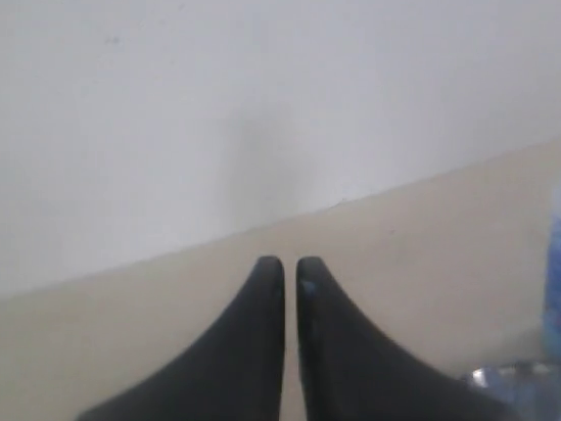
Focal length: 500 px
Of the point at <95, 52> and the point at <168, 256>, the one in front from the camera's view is the point at <95, 52>.
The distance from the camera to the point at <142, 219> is 66.7 cm.
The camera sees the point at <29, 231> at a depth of 62.2 cm.
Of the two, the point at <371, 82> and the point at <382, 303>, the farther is the point at <371, 82>.
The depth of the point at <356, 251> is 66.2 cm.
